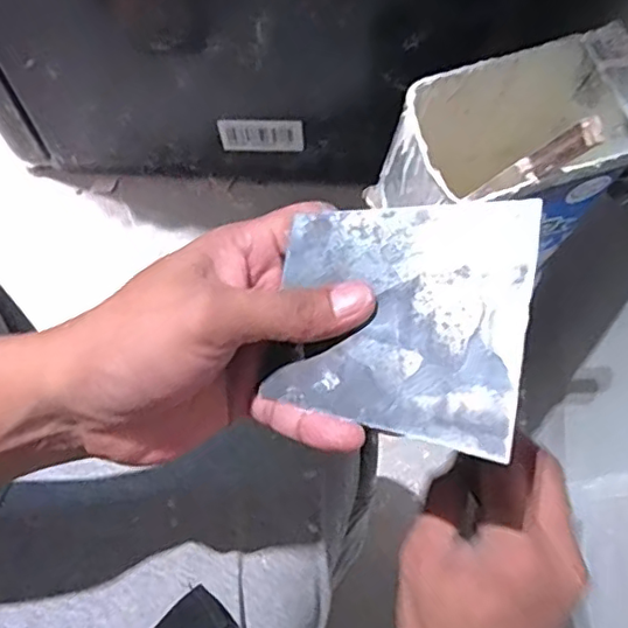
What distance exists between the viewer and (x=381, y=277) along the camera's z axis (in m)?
0.261

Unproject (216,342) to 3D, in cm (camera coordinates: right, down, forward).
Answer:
(-3.5, 1.0, 23.8)

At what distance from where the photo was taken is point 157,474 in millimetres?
386

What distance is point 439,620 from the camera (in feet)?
0.976

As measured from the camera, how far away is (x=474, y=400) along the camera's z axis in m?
0.237

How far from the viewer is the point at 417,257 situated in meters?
0.259

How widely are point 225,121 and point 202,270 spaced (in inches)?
22.95

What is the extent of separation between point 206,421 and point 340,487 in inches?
6.24

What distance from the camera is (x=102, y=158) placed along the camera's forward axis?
862 millimetres

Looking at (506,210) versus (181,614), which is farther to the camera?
(181,614)

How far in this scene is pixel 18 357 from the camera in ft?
0.826

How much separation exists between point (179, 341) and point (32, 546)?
226 millimetres

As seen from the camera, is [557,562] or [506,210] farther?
[557,562]

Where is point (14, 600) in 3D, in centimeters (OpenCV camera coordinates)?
(-16.9, 16.2, 36.9)

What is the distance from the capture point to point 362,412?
0.249m

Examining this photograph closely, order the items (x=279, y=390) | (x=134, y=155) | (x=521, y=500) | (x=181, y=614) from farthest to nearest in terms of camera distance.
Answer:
(x=134, y=155), (x=181, y=614), (x=521, y=500), (x=279, y=390)

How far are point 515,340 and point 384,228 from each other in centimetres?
7.0

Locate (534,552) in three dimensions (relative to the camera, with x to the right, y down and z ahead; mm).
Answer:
(95, 103, 283)

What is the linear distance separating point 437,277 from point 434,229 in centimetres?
2.1

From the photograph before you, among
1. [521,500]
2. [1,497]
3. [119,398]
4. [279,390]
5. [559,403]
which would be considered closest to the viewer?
[119,398]

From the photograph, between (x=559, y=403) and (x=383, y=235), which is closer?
(x=383, y=235)

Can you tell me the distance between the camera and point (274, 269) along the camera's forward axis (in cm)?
27.6

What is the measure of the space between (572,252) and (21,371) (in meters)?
0.591
